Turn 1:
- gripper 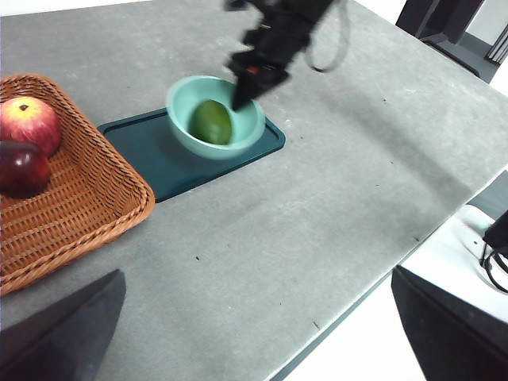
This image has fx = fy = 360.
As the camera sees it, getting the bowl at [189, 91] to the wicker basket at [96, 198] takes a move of 4.0 in left, 6.0 in down and 2.7 in back.
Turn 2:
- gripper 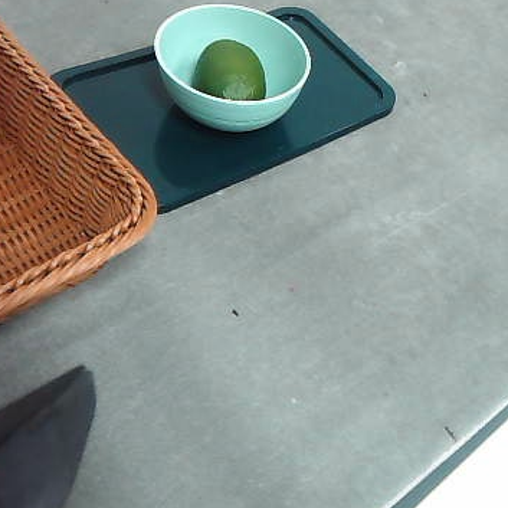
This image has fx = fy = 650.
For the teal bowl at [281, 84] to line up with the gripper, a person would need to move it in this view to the right.
